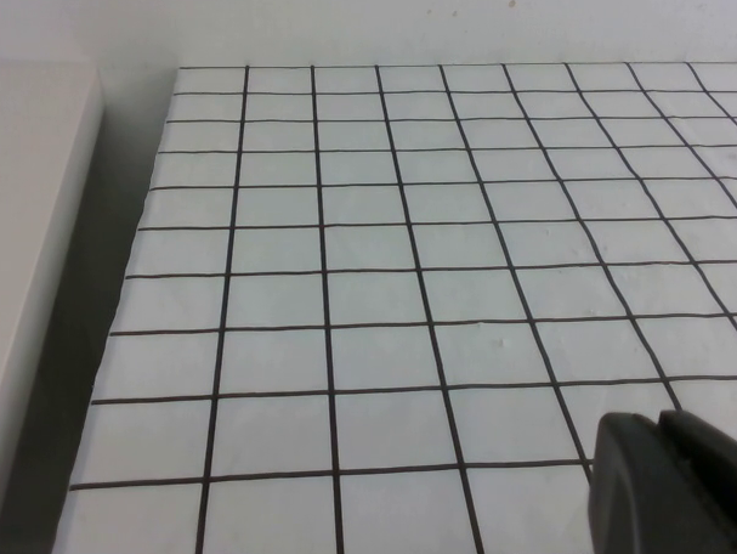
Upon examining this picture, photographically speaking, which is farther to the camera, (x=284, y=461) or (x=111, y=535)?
(x=284, y=461)

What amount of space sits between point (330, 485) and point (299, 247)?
134 millimetres

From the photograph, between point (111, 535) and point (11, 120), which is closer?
point (111, 535)

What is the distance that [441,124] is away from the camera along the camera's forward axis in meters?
0.458

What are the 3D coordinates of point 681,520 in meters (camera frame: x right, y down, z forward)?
(0.034, 0.026, 0.080)

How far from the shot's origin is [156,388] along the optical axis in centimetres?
29.4

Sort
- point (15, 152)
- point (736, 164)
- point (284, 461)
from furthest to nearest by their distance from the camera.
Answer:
point (736, 164)
point (15, 152)
point (284, 461)

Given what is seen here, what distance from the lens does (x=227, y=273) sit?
34.6cm

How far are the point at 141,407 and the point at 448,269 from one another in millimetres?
156

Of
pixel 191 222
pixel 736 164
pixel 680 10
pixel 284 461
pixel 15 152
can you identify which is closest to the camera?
pixel 284 461

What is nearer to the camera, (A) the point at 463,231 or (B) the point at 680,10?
(A) the point at 463,231

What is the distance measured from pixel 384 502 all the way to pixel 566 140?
27.5 cm

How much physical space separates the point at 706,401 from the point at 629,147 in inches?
7.68

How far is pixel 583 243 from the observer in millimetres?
378

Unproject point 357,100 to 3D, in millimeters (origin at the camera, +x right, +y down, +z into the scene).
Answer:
(-7, -114, 474)

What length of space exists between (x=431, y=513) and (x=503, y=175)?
220mm

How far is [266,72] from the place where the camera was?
49.4cm

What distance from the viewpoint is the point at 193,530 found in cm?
25.1

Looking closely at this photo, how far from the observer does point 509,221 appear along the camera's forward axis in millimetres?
388

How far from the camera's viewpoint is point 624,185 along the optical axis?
41.9 centimetres

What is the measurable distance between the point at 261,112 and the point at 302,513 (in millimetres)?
275

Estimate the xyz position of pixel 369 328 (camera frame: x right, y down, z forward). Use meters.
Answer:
(0.001, 0.023, 0.325)

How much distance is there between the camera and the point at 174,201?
385 millimetres
